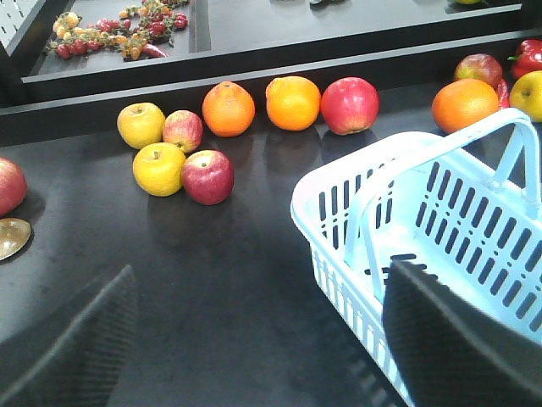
Operator: Which lies at a shorter distance from the camera: the spot at (59, 201) or the spot at (428, 294)?
Robot: the spot at (428, 294)
Operator: Report the depth value at the spot at (264, 86). (Unit: cm)
Robot: 76 cm
Operator: What's the length of the vector from the spot at (428, 294) to the spot at (53, 203) (cm)?
Robot: 67 cm
Operator: How much further away from here is the spot at (408, 91) than the spot at (239, 306) (cm)?
Robot: 29 cm
Operator: Has the spot at (539, 86) got more than 100 cm of space between it and the camera?
Robot: no
Operator: For this image, determine the depth of the spot at (53, 203). (Unit: cm)
Robot: 66 cm
Operator: Distance of the spot at (408, 91) relative to the spot at (264, 86) (cm)?
Robot: 27 cm
